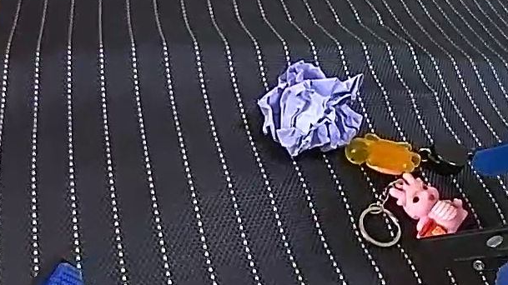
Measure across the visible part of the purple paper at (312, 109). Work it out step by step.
Physical size ≈ 5.6 cm
Opposite edges: (260, 109), (354, 109)
Apparent size = 354 - 260 = 94 px
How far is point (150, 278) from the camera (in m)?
0.22
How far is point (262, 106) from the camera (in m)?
0.28
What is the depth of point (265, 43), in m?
0.34
